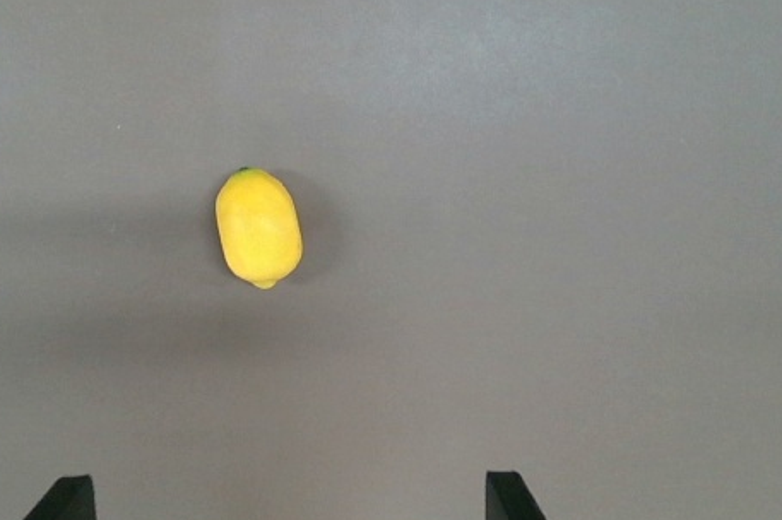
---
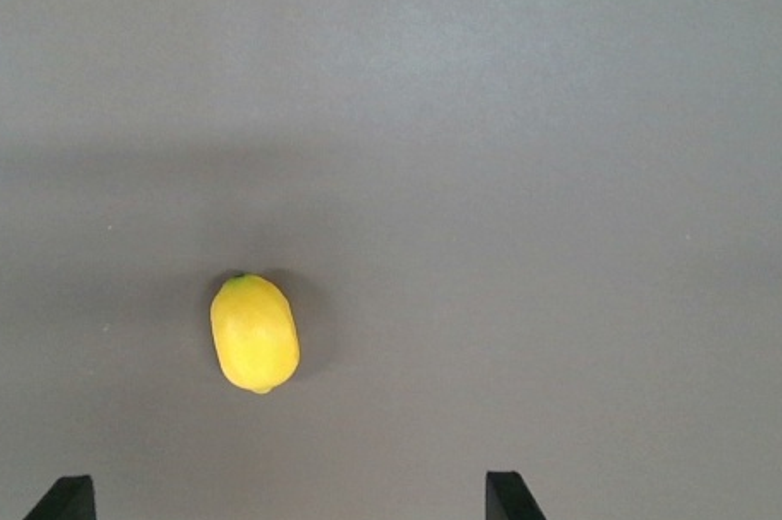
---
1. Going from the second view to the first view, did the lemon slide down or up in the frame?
Up
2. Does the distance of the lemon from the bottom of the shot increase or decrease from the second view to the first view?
Increase
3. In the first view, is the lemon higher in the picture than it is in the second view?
Yes
